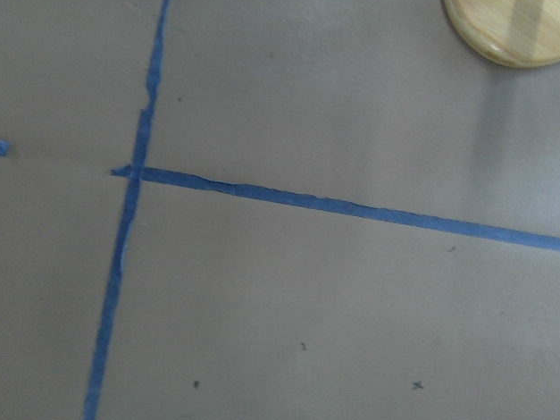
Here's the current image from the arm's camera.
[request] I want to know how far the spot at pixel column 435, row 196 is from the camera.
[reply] Roughly 31.2cm.
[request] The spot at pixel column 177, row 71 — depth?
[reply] Roughly 29.8cm.
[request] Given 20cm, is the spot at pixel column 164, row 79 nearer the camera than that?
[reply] No.
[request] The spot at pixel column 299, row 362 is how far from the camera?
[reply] Roughly 30.8cm.
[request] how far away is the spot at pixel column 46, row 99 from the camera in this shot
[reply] Roughly 29.3cm.
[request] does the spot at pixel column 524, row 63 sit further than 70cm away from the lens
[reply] No.
